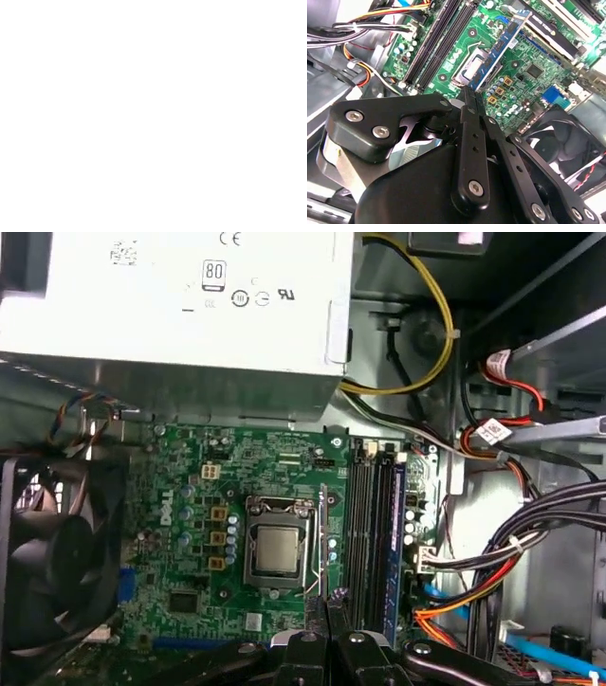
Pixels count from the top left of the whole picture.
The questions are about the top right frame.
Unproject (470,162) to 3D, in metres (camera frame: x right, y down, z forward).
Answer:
(0.006, 0.021, 0.076)

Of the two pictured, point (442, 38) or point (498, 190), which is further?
point (442, 38)

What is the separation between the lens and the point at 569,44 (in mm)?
181

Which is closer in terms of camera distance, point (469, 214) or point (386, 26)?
point (469, 214)

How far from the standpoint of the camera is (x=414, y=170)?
0.069 m

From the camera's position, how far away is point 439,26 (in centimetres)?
23.5

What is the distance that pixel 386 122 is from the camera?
0.080 m

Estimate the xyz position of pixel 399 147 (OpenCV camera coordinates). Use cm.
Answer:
(-3.0, 2.0, 9.7)

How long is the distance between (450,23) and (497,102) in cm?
13.6

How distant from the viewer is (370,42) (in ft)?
0.878

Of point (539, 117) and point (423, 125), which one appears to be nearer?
point (423, 125)

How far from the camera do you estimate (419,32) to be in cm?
24.4

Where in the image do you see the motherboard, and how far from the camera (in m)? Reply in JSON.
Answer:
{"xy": [526, 75], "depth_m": 0.270}

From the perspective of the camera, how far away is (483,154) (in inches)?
3.33

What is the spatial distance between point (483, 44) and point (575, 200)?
8.18 inches

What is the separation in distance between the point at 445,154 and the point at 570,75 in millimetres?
261

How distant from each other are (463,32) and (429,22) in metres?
0.046

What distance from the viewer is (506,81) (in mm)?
270
